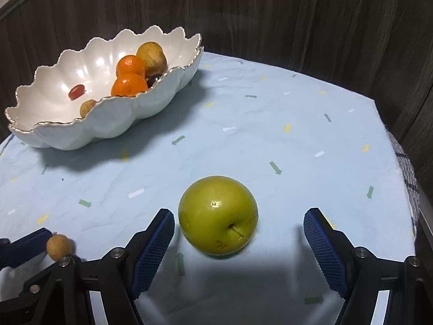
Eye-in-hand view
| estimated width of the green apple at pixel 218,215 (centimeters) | 4.5 |
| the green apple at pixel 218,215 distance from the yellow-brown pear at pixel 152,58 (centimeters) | 25.3 |
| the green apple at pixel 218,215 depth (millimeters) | 101 |
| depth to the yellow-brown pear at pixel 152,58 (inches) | 9.9 |
